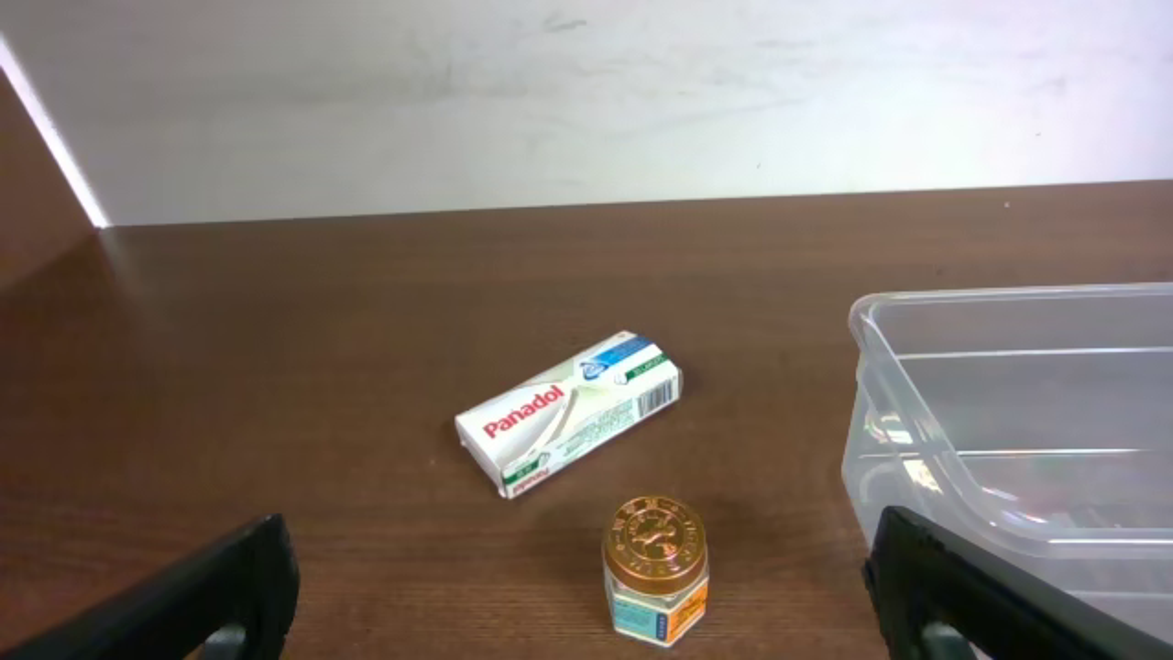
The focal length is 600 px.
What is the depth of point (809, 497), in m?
0.299
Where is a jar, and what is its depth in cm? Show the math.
Pixel: (653, 539)
Endpoints: (605, 572), (708, 572)
Size in pixels = 708 − 605 = 103 px
True size ≈ 3.9 cm
Depth = focal length × true size ÷ size in pixels = 600 × 3.9 ÷ 103 = 22.7 cm
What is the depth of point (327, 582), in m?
0.275
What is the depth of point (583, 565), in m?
0.275
